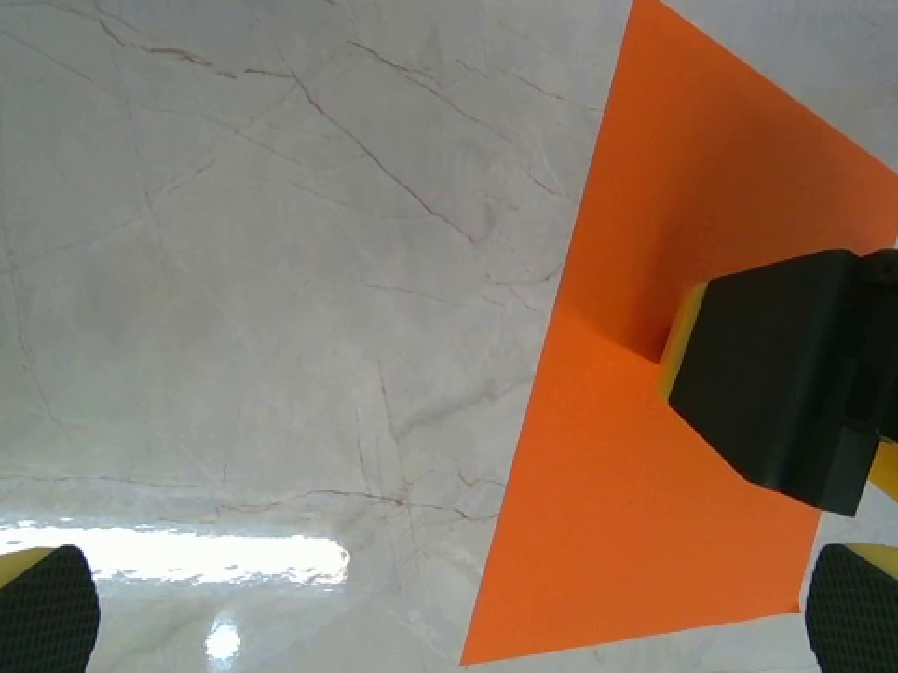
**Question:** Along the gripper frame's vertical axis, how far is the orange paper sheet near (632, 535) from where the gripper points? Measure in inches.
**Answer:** down by 4.1

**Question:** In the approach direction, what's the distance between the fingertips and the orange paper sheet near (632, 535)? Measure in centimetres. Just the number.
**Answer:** 11.7

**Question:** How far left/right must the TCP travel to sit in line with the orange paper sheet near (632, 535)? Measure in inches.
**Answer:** right by 2.5

